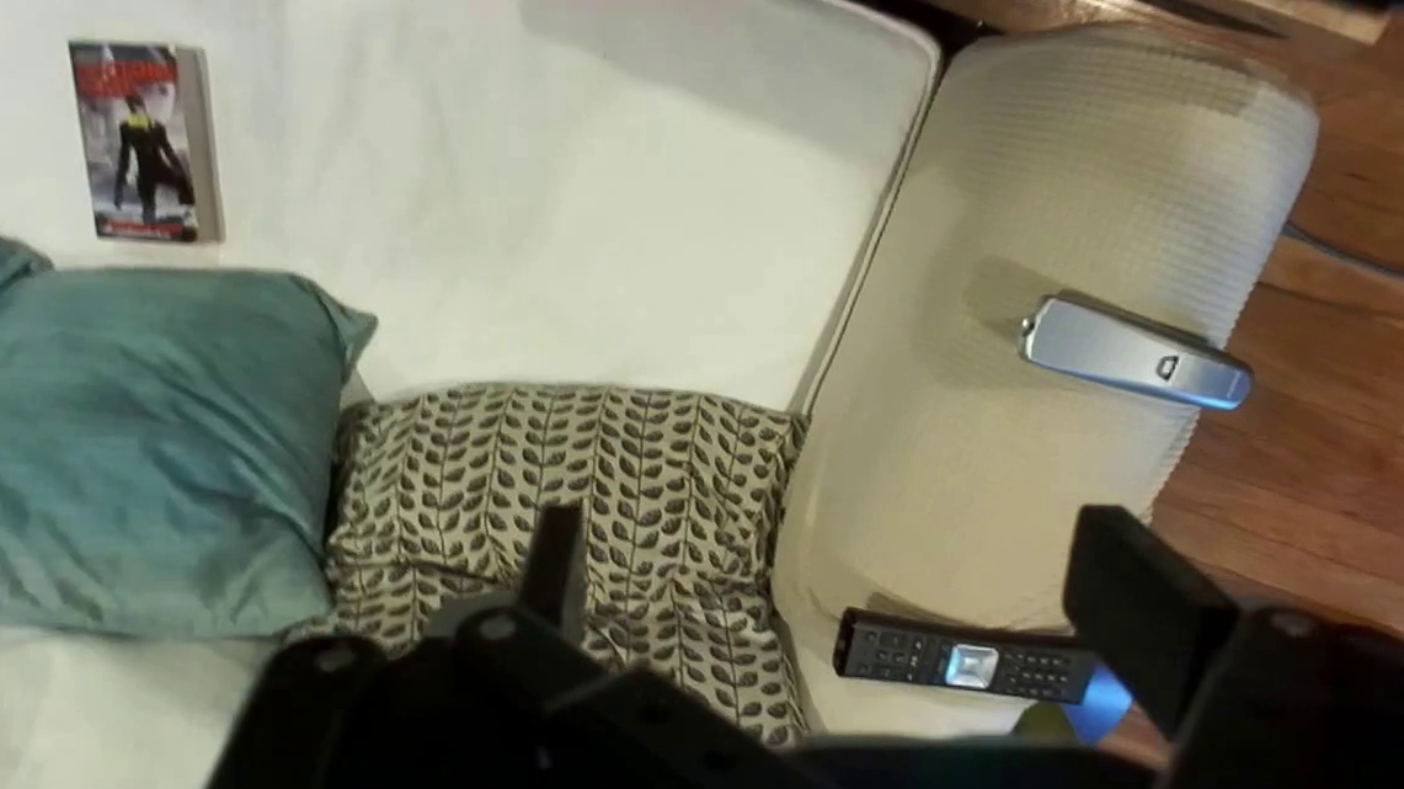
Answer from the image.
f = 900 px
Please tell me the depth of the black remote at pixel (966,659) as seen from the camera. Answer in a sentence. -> The camera is 65.1 centimetres from the black remote at pixel (966,659).
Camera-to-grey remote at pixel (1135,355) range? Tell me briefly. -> The depth is 58.4 centimetres.
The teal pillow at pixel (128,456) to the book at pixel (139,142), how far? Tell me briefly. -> About 30.3 centimetres apart.
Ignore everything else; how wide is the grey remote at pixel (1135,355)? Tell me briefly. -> I'd put it at 4.7 centimetres.
